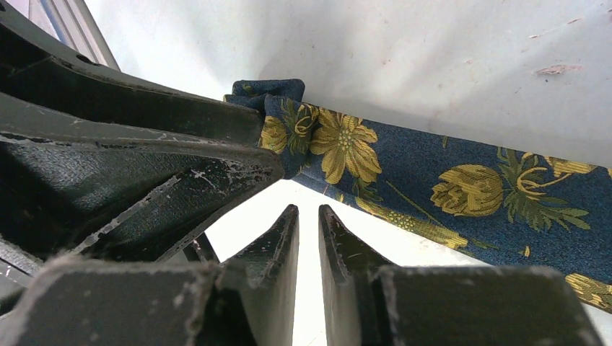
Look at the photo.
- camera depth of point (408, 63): 5.1 in
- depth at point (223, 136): 5.8 in
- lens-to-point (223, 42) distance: 7.7 in
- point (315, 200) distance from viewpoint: 7.0 in
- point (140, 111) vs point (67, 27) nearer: point (140, 111)
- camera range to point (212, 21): 7.7 in
